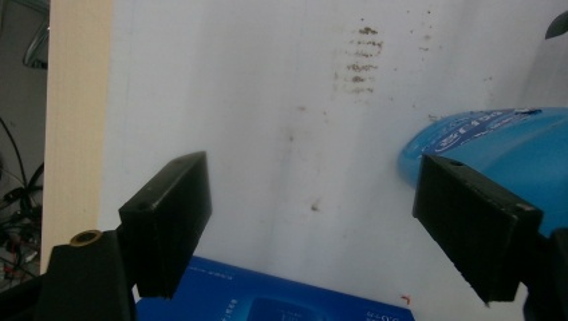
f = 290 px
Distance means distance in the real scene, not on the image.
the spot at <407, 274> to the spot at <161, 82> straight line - 0.326m
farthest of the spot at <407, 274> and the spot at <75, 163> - the spot at <75, 163>
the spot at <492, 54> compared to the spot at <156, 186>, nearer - the spot at <156, 186>
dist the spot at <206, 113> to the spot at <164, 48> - 0.081m
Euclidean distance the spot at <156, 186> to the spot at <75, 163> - 0.354m
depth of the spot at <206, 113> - 0.303m
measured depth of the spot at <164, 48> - 0.302m
